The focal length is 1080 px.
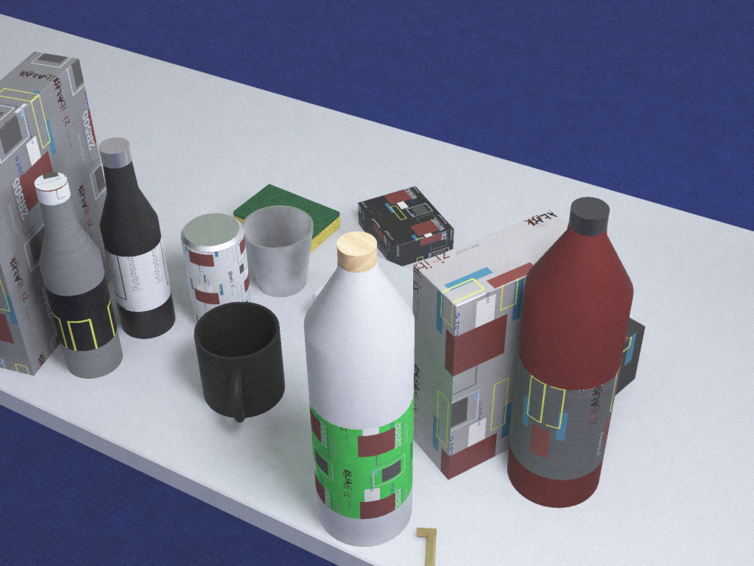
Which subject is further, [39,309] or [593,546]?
[39,309]

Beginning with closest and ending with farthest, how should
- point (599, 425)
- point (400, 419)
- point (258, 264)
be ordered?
1. point (400, 419)
2. point (599, 425)
3. point (258, 264)

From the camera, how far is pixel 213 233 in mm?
1133

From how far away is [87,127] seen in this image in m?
1.152

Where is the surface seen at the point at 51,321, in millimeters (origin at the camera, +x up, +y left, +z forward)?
(-41, 348, 1160)

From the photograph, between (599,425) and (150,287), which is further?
(150,287)

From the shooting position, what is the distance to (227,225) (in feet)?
3.756

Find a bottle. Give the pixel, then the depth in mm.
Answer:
(76, 284), 1064 mm

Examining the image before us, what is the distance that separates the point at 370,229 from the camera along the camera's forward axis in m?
1.312

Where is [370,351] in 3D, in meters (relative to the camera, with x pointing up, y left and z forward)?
(-0.052, 0.005, 0.826)

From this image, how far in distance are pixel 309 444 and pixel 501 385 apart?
20.7 centimetres

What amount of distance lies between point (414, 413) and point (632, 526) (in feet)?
0.743

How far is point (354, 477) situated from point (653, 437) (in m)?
0.332

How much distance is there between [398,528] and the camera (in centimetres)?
97.9

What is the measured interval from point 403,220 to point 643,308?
297 mm

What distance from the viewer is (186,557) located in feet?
6.036

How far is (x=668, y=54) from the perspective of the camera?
3.176 metres

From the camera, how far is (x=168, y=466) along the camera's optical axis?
41.39 inches
